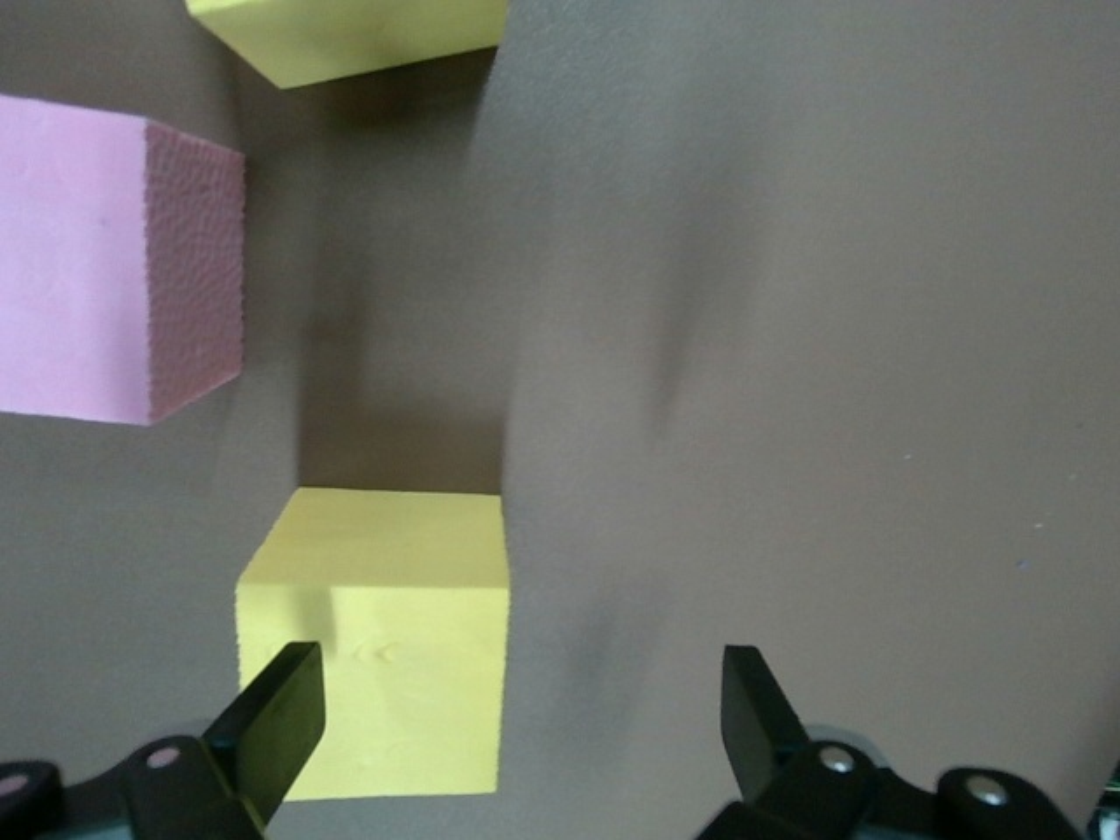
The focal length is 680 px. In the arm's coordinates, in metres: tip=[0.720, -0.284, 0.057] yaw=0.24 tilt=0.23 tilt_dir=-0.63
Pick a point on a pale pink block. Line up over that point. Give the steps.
Pale pink block: pixel (123, 209)
Where the gripper would land: (506, 568)
Gap right in the picture ≈ -0.073 m
Gap up in the picture ≈ 0.110 m
Picture right, in the arm's axes = (cos(yaw), sin(yaw)) = (cos(0.24), sin(0.24)) = (0.971, 0.238)
Picture up, in the arm's axes = (-sin(yaw), cos(yaw)) = (-0.238, 0.971)
Move = gap right · picture right + gap up · picture up = -0.073 · (0.971, 0.238) + 0.110 · (-0.238, 0.971) = (-0.097, 0.089) m
Target = tip + move = (0.720, -0.284) + (-0.097, 0.089) = (0.623, -0.195) m
Distance to move = √((-0.097)² + 0.089²) = 0.132 m
Already lined up (within 0.02 m)? 0.132 ≥ 0.02, so no
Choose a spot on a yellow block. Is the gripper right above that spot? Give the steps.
Yellow block: pixel (394, 578)
Where the gripper would land: (506, 568)
Gap right in the picture ≈ -0.028 m
Gap up in the picture ≈ 0.028 m
Picture right, in the arm's axes = (cos(yaw), sin(yaw)) = (cos(0.24), sin(0.24)) = (0.971, 0.238)
Picture up, in the arm's axes = (-sin(yaw), cos(yaw)) = (-0.238, 0.971)
Move = gap right · picture right + gap up · picture up = -0.028 · (0.971, 0.238) + 0.028 · (-0.238, 0.971) = (-0.034, 0.021) m
Target = tip + move = (0.720, -0.284) + (-0.034, 0.021) = (0.686, -0.263) m
Distance to move = √((-0.034)² + 0.021²) = 0.040 m
Lined up (within 0.02 m)? 0.040 ≥ 0.02, so no
